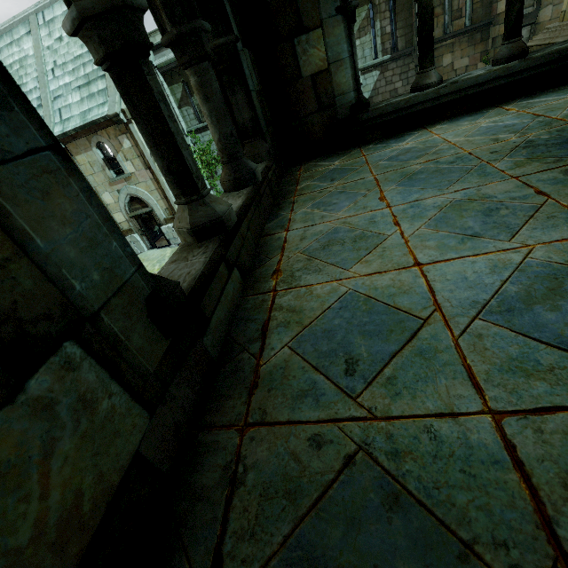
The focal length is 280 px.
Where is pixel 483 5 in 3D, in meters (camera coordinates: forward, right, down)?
(14.12, 9.90, -13.83)

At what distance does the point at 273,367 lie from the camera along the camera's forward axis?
133cm

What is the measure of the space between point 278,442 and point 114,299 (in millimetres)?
762

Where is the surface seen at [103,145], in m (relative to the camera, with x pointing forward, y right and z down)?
(25.59, -16.28, -12.44)

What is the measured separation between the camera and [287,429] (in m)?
1.07

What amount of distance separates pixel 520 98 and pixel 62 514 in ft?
18.0

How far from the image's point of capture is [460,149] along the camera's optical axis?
2.84 meters

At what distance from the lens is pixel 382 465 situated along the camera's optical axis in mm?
886

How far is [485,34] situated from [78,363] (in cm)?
2201

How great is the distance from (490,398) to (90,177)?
20825 mm

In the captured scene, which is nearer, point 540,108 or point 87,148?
point 540,108

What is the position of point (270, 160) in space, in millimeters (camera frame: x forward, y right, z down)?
(3371, -163, -1470)

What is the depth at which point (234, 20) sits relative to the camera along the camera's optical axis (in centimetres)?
299

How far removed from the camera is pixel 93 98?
14.6 meters

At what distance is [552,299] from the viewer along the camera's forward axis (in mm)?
1174

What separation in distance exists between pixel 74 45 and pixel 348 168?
19755 mm

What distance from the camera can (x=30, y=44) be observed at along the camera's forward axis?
15.6m

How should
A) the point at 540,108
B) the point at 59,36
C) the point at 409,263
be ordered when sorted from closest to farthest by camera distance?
the point at 409,263
the point at 540,108
the point at 59,36

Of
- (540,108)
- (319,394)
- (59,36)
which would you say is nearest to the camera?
(319,394)

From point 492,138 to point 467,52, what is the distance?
59.5 feet

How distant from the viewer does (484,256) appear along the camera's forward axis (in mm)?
1504

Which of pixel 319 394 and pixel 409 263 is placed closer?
pixel 319 394

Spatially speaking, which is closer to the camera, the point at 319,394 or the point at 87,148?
the point at 319,394
